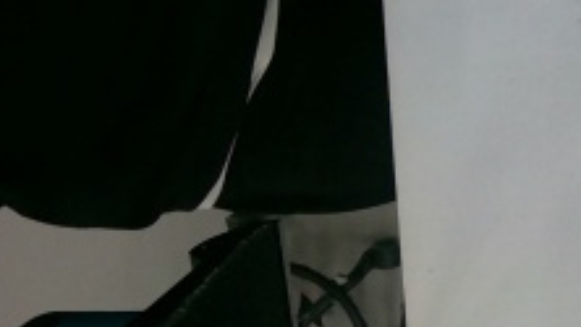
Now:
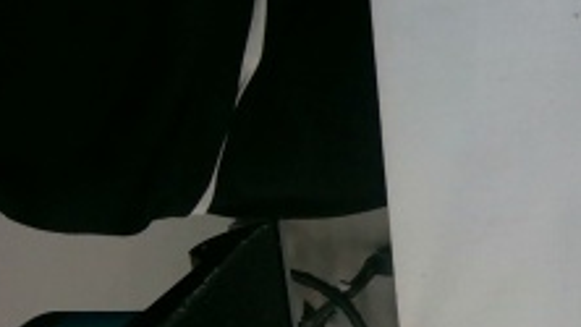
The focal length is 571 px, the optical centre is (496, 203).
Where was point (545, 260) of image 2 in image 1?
[548, 256]
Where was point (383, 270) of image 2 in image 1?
[381, 264]
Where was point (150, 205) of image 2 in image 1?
[161, 198]
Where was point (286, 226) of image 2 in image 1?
[288, 222]
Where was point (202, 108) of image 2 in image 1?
[214, 105]
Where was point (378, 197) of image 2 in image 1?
[381, 194]
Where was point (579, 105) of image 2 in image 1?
out of view
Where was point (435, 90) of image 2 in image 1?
[445, 91]
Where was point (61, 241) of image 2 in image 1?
[58, 232]
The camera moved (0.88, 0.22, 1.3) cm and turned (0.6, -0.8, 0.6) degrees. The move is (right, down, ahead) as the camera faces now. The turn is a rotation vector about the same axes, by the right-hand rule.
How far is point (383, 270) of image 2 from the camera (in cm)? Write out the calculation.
Same point in image 1: (381, 264)
Lens distortion: small
With the camera's turn undone = (381, 264) rotated by (-0.6, 0.8, -0.6) degrees = (390, 271)
Parallax in x = 390 − 383 = 7 px, too small to triangulate
Depth ≈ 107.8 cm
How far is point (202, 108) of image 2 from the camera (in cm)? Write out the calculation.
Same point in image 1: (214, 105)
Lens distortion: small
With the camera's turn undone = (214, 105) rotated by (-0.6, 0.8, -0.6) degrees = (223, 115)
Parallax in x = 223 − 202 = 21 px
Pixels from centre = 223 − 496 = -273 px
Depth = (focal length × move right − pixels from centre × move ahead) / parallax = (571 × 0.88 − (-273) × 1.3) / 21 = (502.48 − (-354.9)) / 21 = 857.38 / 21 = 40.8 cm
